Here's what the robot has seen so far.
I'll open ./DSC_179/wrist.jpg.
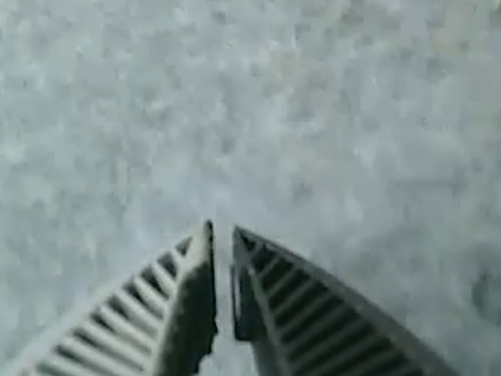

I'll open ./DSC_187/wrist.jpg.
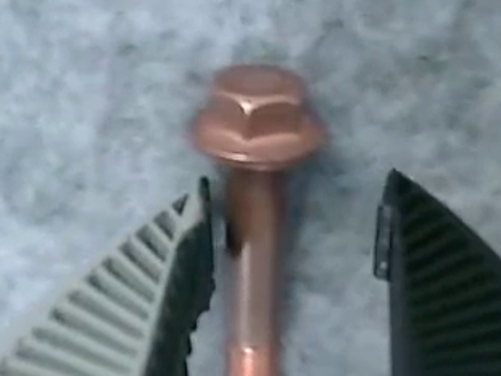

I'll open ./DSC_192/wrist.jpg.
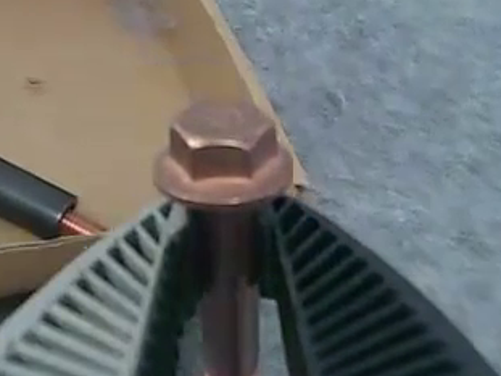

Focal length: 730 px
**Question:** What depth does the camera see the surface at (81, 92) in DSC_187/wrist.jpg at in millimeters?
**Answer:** 111

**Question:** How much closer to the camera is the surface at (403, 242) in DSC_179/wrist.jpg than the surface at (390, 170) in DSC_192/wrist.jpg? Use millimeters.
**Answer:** 173

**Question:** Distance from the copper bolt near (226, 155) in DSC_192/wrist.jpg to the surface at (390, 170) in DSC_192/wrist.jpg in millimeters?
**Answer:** 267

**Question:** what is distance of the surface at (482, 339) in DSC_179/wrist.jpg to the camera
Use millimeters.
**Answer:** 177

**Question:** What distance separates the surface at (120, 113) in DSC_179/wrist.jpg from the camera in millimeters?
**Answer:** 221

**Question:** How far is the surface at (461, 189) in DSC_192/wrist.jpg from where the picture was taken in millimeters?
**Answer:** 366

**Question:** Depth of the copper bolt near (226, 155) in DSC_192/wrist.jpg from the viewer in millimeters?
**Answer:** 107

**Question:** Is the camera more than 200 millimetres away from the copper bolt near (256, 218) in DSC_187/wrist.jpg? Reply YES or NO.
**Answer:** NO

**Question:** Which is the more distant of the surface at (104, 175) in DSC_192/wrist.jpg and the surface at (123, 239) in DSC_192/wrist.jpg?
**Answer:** surface at (104, 175) in DSC_192/wrist.jpg

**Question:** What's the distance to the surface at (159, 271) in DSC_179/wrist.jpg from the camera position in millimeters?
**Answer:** 114

